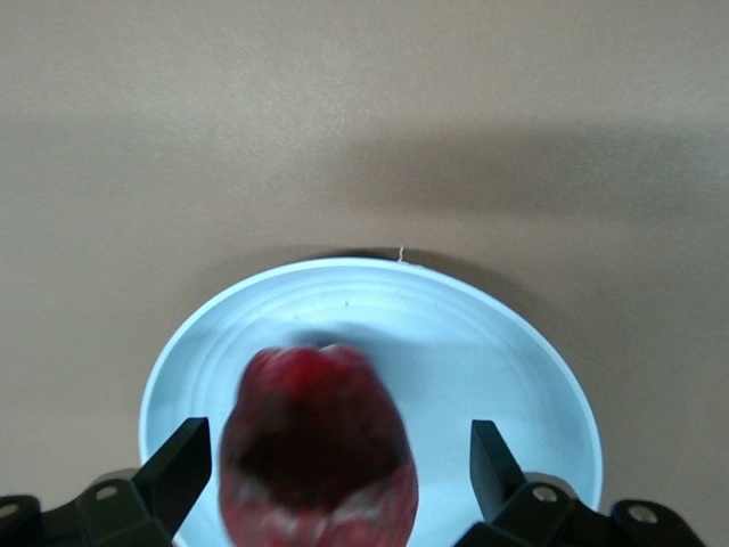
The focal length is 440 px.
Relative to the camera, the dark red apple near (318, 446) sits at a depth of 0.136 m.
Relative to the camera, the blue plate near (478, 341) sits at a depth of 0.178 m.
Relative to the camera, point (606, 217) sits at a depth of 0.172 m.
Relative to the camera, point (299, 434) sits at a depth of 0.138 m.
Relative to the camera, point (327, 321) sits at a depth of 0.189 m.
